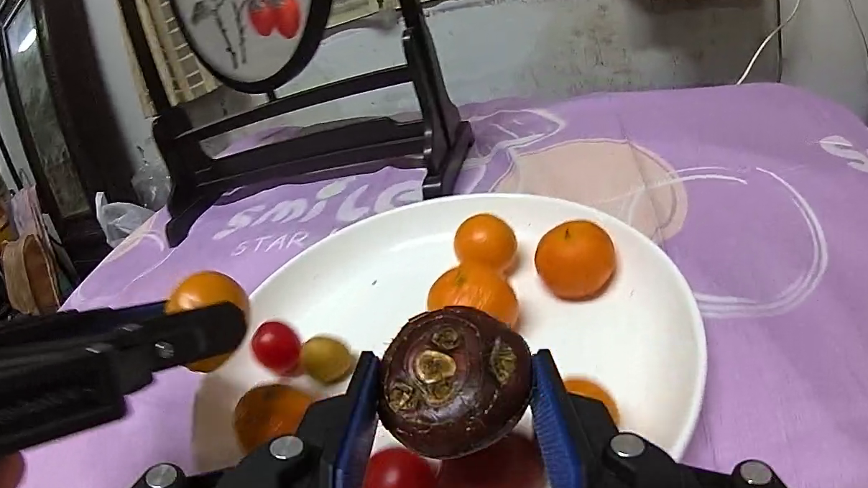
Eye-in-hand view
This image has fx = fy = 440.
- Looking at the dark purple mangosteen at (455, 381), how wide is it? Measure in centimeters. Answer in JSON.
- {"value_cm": 3.8}
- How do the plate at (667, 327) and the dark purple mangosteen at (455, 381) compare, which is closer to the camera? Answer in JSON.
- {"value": "dark purple mangosteen"}
